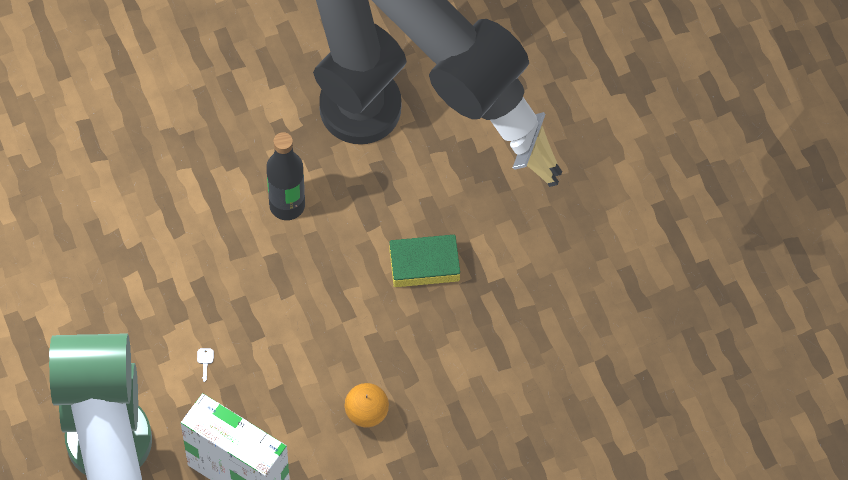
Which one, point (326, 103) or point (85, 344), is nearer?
point (85, 344)

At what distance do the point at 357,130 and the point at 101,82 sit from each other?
451 millimetres

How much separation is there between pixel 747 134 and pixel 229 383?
0.978m

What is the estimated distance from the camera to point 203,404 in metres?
4.264

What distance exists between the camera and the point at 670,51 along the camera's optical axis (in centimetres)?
475.7

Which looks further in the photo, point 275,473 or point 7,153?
point 7,153

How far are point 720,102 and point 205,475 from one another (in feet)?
3.582

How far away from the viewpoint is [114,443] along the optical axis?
4.139m

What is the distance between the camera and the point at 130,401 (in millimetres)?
4217

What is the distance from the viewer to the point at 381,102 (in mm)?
4641

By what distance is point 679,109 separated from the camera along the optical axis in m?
4.709

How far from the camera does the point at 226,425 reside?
13.943ft

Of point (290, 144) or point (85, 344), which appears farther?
point (290, 144)

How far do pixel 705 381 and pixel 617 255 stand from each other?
0.862ft

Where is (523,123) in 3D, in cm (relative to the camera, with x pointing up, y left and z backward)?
(18.0, -15.3, -427.1)

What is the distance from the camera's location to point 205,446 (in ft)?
14.030

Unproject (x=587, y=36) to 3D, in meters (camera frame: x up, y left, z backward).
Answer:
(0.350, -0.281, -4.767)
